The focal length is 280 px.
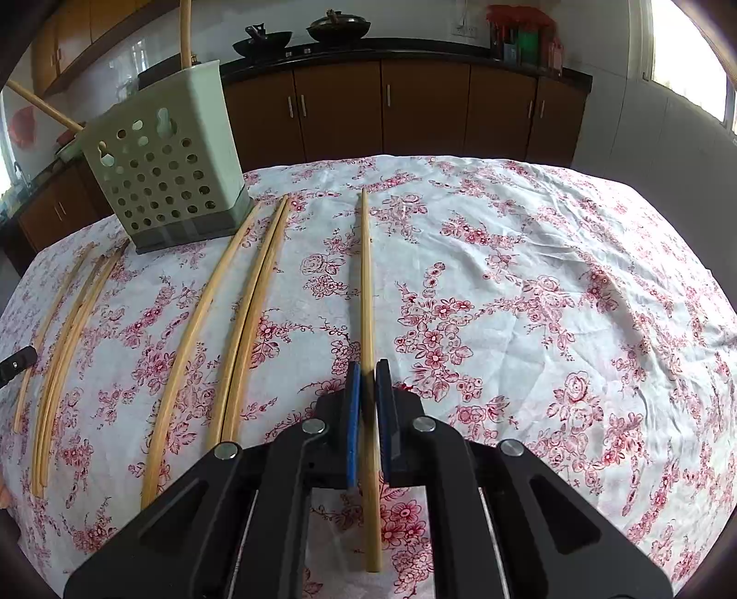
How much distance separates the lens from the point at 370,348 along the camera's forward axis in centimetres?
13.7

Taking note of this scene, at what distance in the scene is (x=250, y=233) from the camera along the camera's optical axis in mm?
214

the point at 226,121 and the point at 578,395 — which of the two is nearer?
the point at 578,395

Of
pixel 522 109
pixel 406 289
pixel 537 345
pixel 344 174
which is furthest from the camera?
pixel 522 109

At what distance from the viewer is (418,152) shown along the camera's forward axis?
4.129ft

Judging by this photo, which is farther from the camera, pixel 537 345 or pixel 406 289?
pixel 406 289

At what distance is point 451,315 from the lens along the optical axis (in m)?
0.152

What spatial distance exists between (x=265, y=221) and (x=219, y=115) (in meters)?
0.100

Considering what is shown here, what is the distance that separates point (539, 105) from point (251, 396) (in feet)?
5.428

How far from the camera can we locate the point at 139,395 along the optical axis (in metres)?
0.121

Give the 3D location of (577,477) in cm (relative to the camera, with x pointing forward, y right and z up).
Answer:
(8.4, 9.7, -8.2)

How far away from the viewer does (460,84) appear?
0.975 metres

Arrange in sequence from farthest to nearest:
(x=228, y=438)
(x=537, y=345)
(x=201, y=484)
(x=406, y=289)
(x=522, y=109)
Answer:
(x=522, y=109), (x=406, y=289), (x=537, y=345), (x=228, y=438), (x=201, y=484)

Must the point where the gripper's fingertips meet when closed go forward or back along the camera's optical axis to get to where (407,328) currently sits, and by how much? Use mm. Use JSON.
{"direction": "forward", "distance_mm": 19}

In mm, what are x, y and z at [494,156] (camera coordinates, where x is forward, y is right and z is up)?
(1267, 669, 758)

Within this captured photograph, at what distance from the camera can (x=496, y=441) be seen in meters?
0.105

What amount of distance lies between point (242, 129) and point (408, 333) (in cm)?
137.4

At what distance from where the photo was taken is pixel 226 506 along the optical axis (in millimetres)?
45

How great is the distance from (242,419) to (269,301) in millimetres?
74

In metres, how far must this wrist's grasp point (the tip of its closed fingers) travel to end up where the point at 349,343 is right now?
0.023

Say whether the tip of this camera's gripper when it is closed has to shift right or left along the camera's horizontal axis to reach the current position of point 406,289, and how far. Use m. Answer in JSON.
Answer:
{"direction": "right", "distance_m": 0.022}

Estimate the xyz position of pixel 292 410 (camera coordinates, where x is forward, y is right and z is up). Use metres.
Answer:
(0.121, -0.034, -0.051)

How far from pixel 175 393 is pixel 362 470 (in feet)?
0.343

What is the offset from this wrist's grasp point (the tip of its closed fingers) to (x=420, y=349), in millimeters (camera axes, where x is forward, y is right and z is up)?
(11, 25, 12)

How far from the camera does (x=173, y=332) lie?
0.150 m

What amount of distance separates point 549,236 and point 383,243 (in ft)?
0.468
